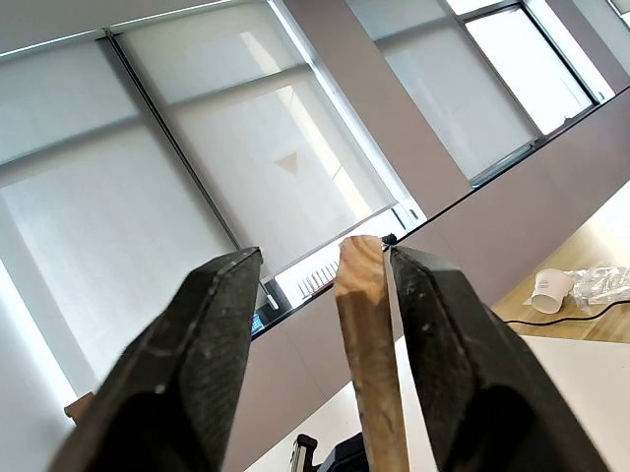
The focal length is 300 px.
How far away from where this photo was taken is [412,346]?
0.266 ft

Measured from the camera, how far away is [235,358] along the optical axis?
8.0 cm

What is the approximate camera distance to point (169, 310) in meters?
0.07

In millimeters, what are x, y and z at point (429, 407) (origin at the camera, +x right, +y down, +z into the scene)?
(27, 38, 72)

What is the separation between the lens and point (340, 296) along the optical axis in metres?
0.08

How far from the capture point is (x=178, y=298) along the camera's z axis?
68 mm

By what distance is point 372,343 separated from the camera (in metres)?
0.08

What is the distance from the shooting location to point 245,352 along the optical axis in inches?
3.53

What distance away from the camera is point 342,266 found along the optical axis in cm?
9.2

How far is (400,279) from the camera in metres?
0.09

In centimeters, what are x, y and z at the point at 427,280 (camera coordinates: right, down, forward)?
(2.6, 0.7, 7.2)
